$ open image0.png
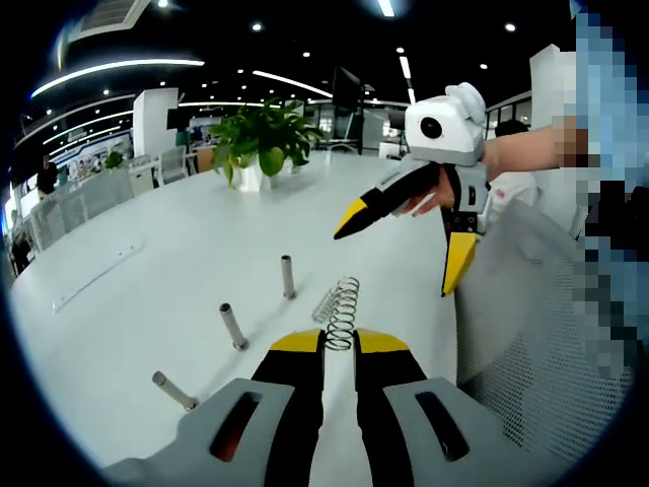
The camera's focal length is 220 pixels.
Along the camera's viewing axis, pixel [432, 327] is nine inches out.
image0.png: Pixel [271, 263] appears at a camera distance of thirteen inches.
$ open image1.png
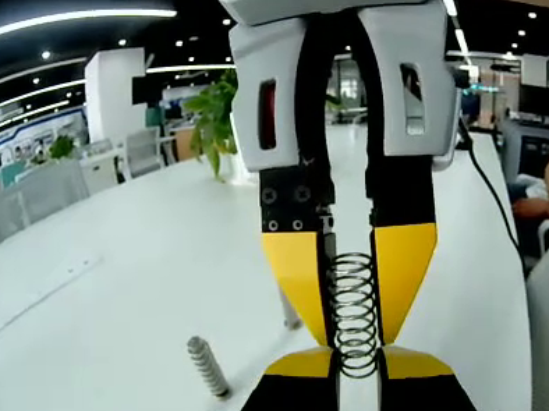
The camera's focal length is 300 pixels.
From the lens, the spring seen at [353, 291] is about four inches away.
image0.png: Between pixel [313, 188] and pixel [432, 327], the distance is twenty-three inches.
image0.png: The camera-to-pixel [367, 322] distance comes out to nine inches.
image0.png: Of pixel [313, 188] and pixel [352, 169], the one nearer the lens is pixel [313, 188].
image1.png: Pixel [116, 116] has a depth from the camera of one hundred seventy-five inches.
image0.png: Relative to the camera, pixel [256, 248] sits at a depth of fourteen inches.
